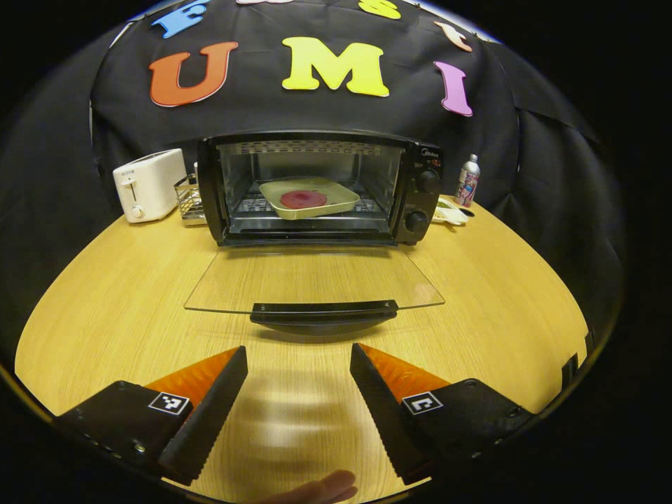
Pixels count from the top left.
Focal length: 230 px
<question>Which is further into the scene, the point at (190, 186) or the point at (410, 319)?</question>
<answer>the point at (190, 186)</answer>
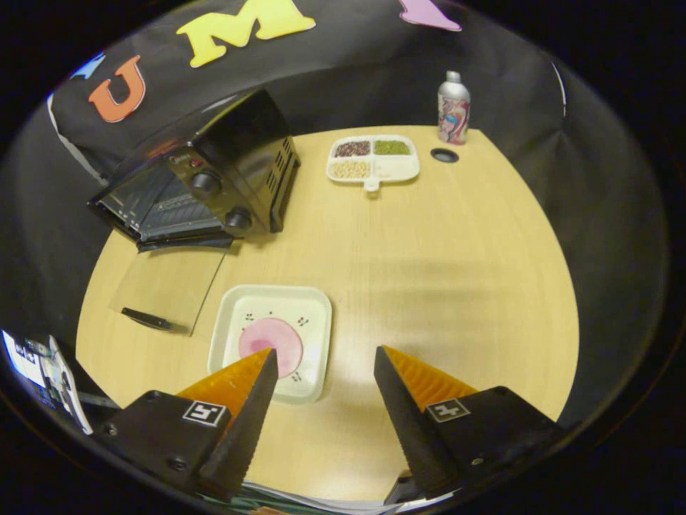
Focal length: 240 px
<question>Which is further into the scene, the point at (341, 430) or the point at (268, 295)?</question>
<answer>the point at (268, 295)</answer>
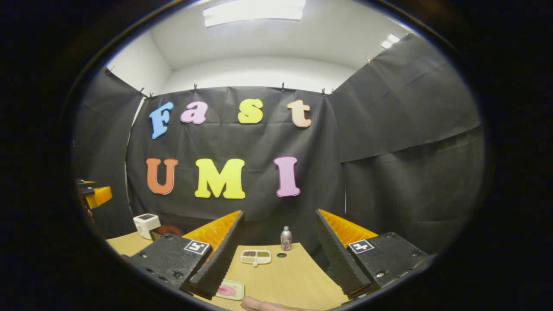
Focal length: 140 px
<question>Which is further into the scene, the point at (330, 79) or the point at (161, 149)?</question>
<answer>the point at (330, 79)</answer>
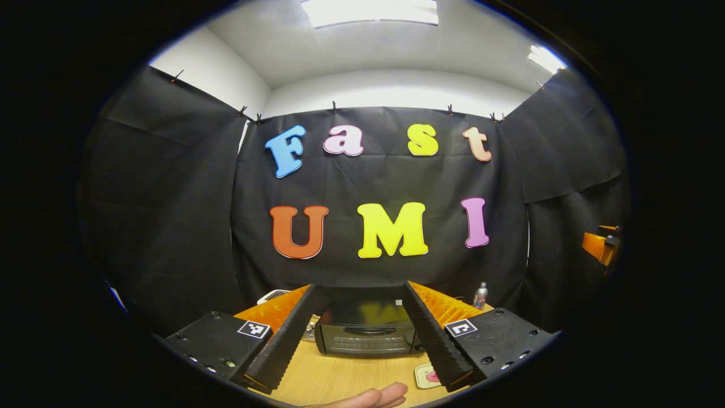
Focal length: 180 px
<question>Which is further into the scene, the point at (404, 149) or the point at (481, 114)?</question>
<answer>the point at (481, 114)</answer>
